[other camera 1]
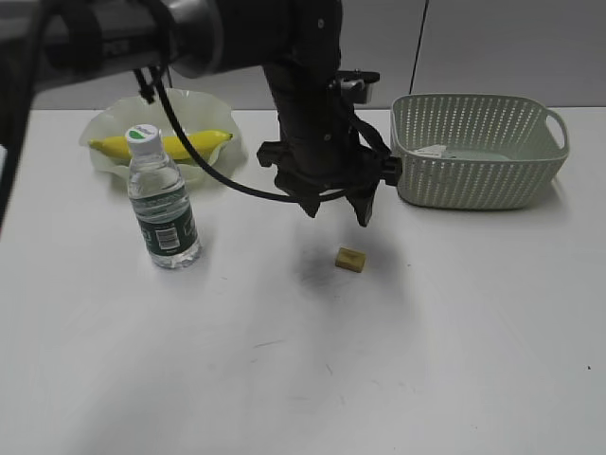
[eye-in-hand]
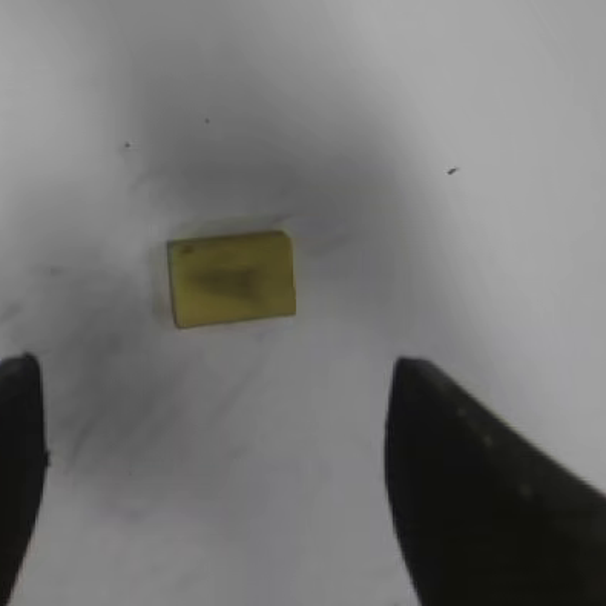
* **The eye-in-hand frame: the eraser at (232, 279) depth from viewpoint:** 19.2 centimeters
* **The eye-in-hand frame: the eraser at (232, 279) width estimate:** 2.3 centimeters
